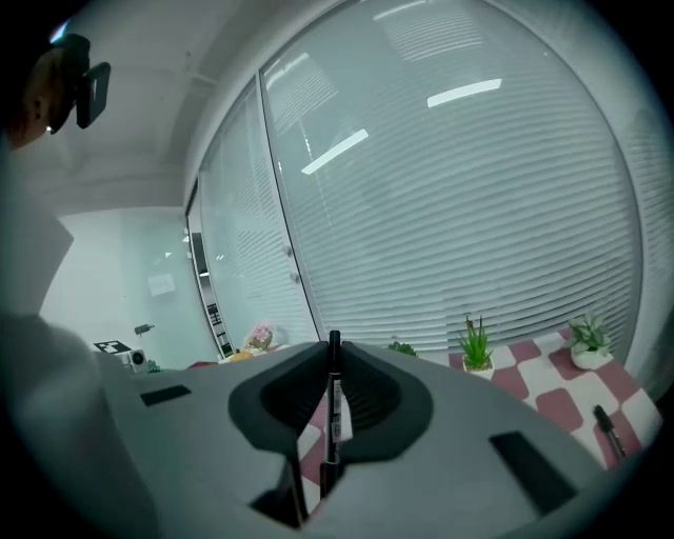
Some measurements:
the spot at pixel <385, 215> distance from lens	38.4 centimetres
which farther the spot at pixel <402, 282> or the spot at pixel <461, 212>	the spot at pixel <402, 282>
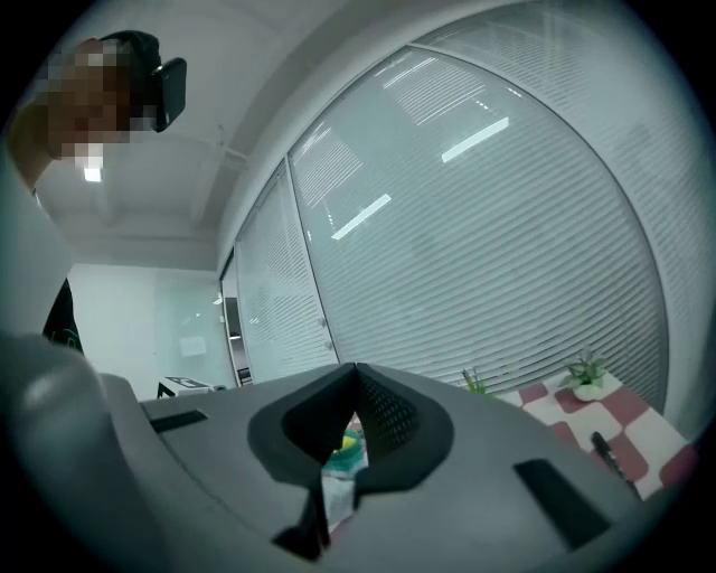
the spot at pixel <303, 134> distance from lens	89.4 centimetres
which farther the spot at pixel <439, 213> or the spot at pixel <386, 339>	the spot at pixel <386, 339>
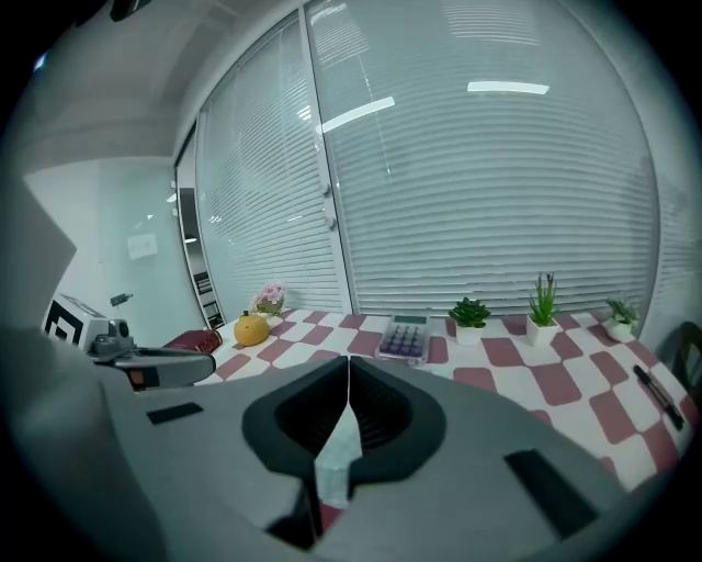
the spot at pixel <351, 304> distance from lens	49.9 centimetres
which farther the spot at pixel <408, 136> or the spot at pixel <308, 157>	the spot at pixel <308, 157>
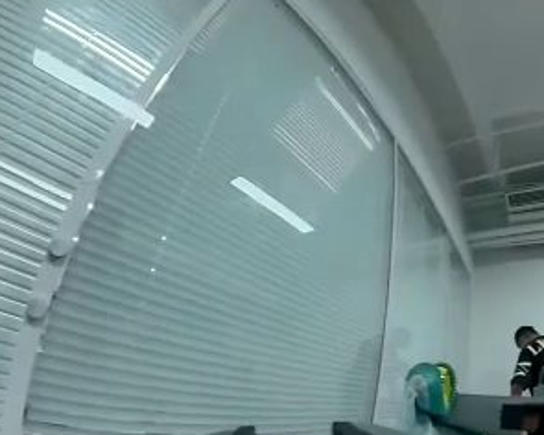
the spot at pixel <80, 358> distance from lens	37.1 centimetres
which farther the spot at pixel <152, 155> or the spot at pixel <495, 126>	the spot at pixel <495, 126>
